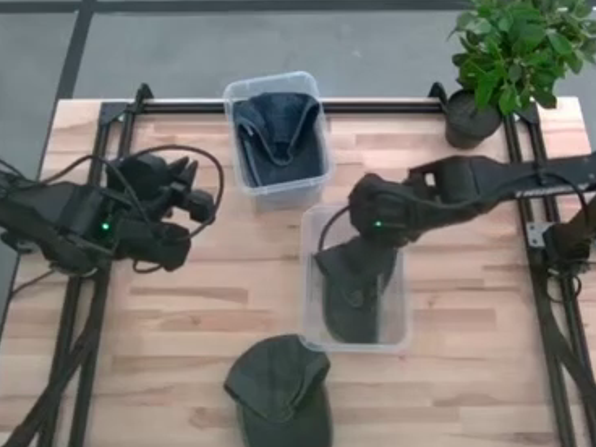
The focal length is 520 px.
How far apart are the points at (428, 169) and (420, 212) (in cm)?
6.1
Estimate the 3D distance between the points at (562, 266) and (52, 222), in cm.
82.1
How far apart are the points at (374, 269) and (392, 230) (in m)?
0.061
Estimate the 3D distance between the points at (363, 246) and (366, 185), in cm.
11.9
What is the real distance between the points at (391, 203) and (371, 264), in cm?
12.9
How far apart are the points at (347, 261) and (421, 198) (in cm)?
16.0
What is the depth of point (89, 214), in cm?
64.8
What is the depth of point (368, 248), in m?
0.741
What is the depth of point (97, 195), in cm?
65.8
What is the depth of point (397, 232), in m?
0.731
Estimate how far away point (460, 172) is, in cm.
62.6
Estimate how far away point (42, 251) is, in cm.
89.1
